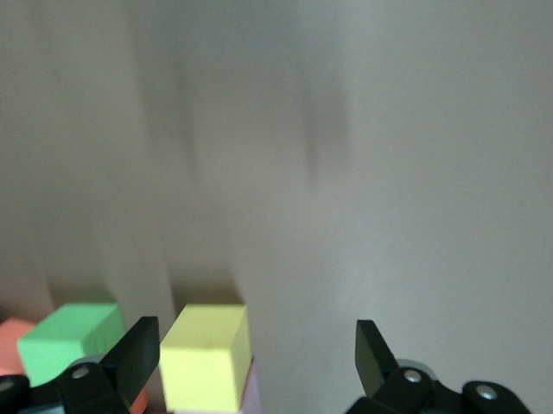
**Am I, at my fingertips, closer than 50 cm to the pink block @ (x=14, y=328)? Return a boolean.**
true

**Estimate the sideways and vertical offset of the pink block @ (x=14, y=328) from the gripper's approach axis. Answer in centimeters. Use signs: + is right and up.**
-25.6, -7.1

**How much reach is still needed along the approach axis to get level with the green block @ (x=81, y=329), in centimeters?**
12.1

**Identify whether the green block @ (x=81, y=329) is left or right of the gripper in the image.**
left

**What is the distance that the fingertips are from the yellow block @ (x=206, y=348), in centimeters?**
11.0

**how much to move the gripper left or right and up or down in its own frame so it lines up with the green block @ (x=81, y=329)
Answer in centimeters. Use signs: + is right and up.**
-16.2, -5.3

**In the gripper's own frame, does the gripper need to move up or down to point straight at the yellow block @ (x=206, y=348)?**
down

